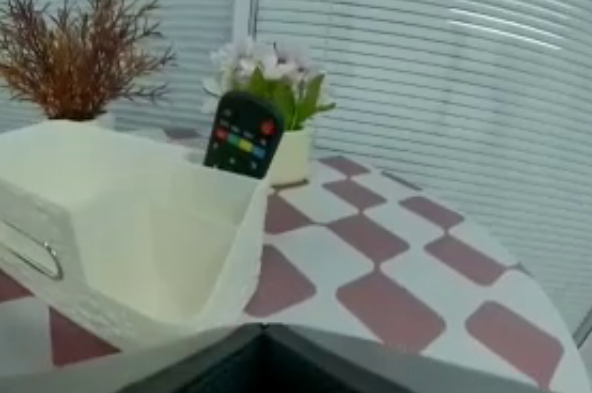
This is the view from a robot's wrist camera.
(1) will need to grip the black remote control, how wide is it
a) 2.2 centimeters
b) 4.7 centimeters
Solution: b
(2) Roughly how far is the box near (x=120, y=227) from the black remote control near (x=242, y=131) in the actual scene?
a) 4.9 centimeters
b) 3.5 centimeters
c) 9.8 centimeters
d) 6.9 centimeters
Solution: c
